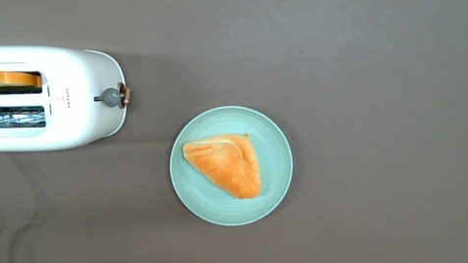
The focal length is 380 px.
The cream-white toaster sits 46.0 cm from the camera.
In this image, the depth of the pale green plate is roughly 64.5 cm.
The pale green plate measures 20.0 cm across.
